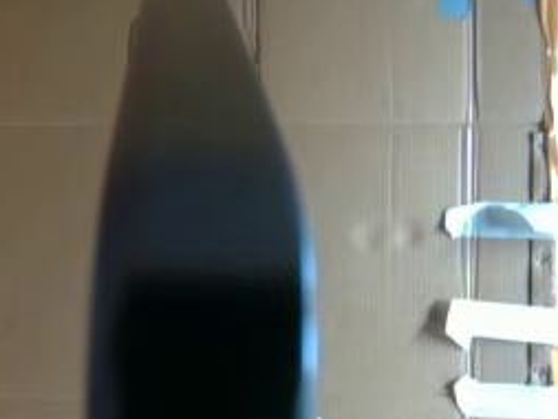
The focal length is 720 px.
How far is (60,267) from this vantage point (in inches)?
37.37

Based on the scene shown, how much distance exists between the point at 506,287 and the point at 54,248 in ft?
2.096

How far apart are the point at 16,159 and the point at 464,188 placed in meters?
0.624

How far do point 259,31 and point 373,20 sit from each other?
0.159 m

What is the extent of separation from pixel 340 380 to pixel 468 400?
0.616 ft

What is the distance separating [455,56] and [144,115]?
105.3 centimetres

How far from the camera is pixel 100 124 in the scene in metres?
0.964

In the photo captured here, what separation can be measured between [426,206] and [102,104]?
1.551ft

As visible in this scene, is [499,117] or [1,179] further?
[499,117]

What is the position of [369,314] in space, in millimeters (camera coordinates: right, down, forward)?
(121, 148, 1046)

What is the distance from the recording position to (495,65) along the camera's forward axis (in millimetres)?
1085

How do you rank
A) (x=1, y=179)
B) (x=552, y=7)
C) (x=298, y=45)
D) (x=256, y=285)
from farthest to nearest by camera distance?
(x=552, y=7) > (x=298, y=45) > (x=1, y=179) > (x=256, y=285)

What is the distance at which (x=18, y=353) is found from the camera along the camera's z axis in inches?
36.79

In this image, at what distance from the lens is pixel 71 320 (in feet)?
3.122

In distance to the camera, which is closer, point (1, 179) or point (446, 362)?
point (1, 179)

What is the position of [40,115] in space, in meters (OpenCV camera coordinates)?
(-0.325, -0.129, 0.946)

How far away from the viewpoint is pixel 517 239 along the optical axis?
43.04 inches

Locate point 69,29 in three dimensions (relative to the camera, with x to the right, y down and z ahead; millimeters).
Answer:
(-286, -246, 957)

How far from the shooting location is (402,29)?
41.56 inches

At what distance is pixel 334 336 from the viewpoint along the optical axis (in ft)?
3.396

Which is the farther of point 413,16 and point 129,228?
point 413,16

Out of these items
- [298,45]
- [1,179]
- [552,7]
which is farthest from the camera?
[552,7]

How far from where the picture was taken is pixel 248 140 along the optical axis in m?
0.066
